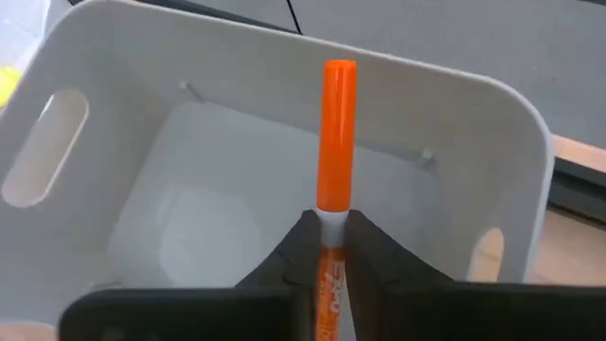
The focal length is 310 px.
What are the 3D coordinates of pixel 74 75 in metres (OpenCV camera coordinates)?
(-0.095, -0.041, 0.128)

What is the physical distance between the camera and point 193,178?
18.3 centimetres

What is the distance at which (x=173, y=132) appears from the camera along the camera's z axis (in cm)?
18.4

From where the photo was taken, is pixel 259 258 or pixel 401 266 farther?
pixel 259 258

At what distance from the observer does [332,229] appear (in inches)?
3.77

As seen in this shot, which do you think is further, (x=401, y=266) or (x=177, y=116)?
(x=177, y=116)

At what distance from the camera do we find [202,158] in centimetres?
18.4

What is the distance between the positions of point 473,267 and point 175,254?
0.514 feet

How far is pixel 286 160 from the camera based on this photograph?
0.18 meters

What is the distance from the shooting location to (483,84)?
0.09 meters

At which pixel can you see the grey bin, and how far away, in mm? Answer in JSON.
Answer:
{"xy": [454, 123], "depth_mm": 115}

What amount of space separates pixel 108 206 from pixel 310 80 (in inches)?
4.83

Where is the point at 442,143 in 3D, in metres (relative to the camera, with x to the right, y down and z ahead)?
(0.063, -0.013, 0.135)

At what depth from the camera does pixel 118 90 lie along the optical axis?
0.473ft

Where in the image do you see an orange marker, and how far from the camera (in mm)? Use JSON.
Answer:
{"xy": [337, 142], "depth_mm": 93}

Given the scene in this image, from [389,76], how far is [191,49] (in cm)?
8.6

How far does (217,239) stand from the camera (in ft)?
0.57

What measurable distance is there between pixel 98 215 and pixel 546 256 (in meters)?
0.22

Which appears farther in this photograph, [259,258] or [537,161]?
[259,258]
